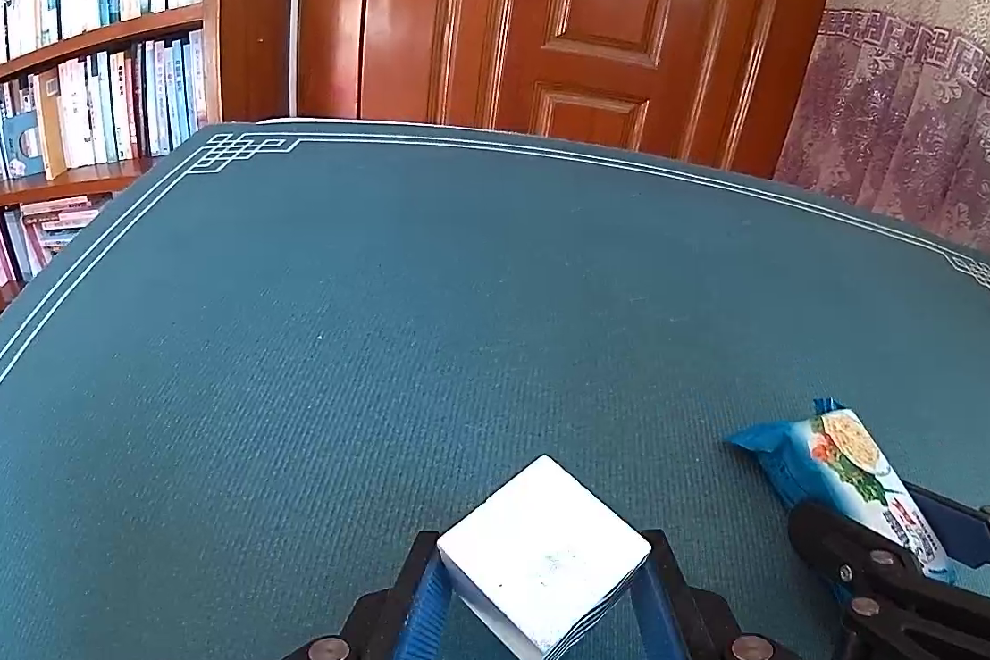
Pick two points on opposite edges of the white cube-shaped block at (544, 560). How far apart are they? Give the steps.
Real size ≈ 3.1 cm
Opposite edges: (485, 500), (599, 616)
Apparent size = sqrt((599 - 485)^2 + (616 - 500)^2) = 163 px
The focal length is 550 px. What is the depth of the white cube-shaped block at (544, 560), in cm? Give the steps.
Distance from the camera = focal length * real size / apparent size = 550 * 3.1 / 163 = 10.5 cm
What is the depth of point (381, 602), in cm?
9.1
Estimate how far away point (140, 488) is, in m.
0.146
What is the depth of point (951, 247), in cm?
41.9
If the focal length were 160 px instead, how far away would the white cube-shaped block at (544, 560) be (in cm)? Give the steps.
Distance from the camera = focal length * real size / apparent size = 160 * 3.1 / 163 = 3.0 cm
